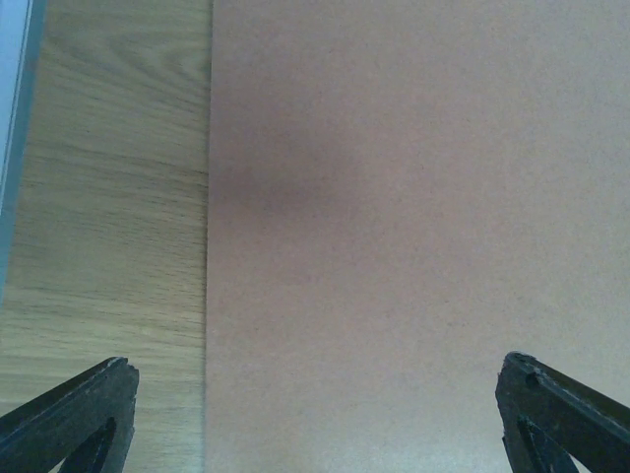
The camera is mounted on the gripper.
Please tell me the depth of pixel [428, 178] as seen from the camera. 158 mm
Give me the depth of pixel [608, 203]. 182 mm
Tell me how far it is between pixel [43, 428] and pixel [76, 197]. 84 mm
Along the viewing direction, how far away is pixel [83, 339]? 130 mm
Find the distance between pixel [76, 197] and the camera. 127 mm
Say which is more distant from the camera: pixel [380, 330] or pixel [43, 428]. pixel [380, 330]
